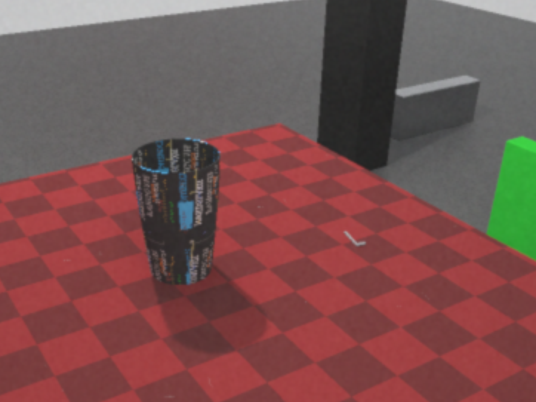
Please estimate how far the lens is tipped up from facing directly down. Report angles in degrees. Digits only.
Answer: 64
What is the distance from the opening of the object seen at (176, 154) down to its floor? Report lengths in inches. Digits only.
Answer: 6
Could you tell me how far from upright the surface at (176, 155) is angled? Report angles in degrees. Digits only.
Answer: 3
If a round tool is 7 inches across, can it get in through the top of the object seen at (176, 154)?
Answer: no
